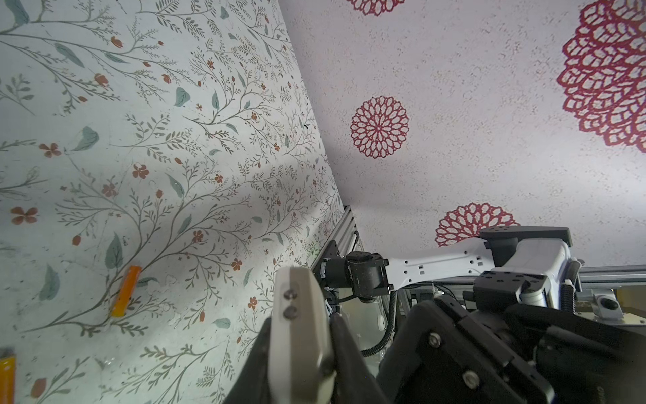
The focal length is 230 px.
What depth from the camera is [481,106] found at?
1.870 feet

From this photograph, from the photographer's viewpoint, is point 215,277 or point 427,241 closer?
point 215,277

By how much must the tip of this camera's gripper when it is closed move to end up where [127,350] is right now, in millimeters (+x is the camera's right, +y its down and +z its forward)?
(-165, 82, 118)

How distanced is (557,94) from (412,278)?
0.52 meters

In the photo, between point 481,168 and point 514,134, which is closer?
point 514,134

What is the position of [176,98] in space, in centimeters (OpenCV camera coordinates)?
(-17.3, -13.0, 30.7)

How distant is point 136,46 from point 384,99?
1.939 feet

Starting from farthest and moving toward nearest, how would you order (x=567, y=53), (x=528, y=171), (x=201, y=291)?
1. (x=528, y=171)
2. (x=567, y=53)
3. (x=201, y=291)

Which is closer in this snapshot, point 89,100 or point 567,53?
point 89,100

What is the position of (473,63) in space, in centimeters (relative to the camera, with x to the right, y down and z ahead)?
(41.6, -31.3, 55.0)

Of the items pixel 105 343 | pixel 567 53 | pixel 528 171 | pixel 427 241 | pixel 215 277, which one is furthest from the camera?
pixel 427 241

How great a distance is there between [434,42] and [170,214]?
0.69 m

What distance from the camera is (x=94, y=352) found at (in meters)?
0.19

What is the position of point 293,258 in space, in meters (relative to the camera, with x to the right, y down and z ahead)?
(-0.022, 0.111, 0.461)

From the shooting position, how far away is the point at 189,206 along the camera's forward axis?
294 mm

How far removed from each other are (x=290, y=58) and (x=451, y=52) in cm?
41.4

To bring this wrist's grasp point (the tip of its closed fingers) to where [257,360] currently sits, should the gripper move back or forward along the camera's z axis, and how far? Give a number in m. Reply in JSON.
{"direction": "back", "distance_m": 0.026}

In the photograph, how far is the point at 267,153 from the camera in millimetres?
456

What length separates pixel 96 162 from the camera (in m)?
0.22

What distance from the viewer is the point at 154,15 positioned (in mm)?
303

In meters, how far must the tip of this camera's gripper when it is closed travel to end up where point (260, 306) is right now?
0.30

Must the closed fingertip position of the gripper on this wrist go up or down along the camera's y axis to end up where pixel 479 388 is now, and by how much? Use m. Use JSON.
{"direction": "down", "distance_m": 0.039}

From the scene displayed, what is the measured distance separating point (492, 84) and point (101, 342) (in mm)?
820

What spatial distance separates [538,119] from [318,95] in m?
0.56

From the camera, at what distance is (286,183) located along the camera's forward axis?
1.618ft

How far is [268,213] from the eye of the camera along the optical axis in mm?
422

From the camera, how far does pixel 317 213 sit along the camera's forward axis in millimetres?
589
